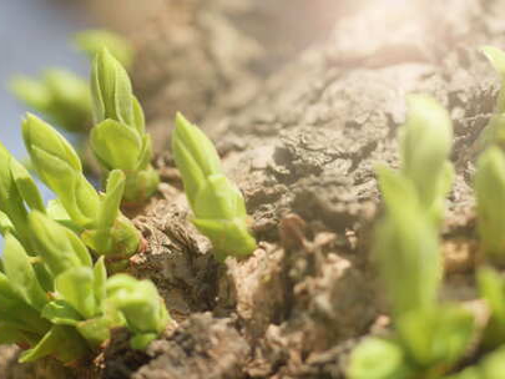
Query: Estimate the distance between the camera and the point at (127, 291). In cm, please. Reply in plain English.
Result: The point at (127, 291) lies at roughly 10.9 cm from the camera.
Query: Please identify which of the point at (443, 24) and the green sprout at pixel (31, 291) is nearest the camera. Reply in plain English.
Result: Measured from the camera, the closer of the point at (443, 24) and the green sprout at pixel (31, 291) is the green sprout at pixel (31, 291).
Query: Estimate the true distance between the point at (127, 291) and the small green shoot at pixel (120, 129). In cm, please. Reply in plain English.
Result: From the point at (127, 291) to the small green shoot at pixel (120, 129) it is 2.6 cm.
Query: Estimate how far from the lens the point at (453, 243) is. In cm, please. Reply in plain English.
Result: The estimated depth of the point at (453, 243) from the camera is 11.0 cm.
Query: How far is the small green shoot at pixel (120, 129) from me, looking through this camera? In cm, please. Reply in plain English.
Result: The small green shoot at pixel (120, 129) appears at a camera distance of 12.7 cm.
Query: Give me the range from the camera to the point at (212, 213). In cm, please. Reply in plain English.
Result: The point at (212, 213) has a depth from the camera of 11.6 cm.
